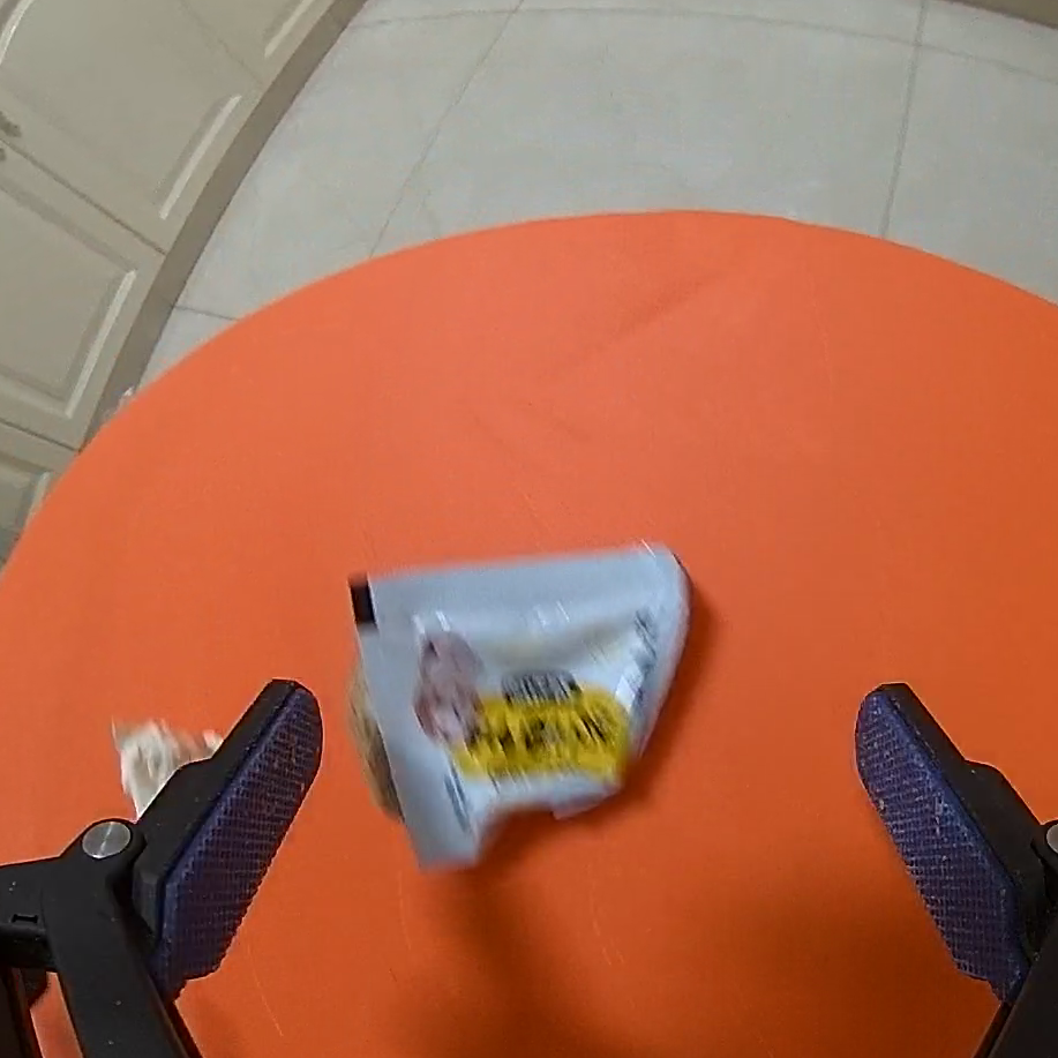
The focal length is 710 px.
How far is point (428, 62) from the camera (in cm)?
124.5
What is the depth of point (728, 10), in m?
1.065
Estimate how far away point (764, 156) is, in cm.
97.2
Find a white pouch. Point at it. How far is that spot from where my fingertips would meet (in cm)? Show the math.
Where the fingertips would meet: pixel (588, 694), depth ≈ 12.9 cm
White pouch: pixel (517, 683), depth ≈ 11.8 cm
Forward = object depth − fingertip depth = 11.8 − 12.9 = -1.1 cm
Right of the fingertips ≈ -1.2 cm
Down from the fingertips ≈ -0.5 cm
Total distance = √(forward² + right² + down²) = √((-1.1)² + (-1.2)² + (-0.5)²) = 1.7 cm
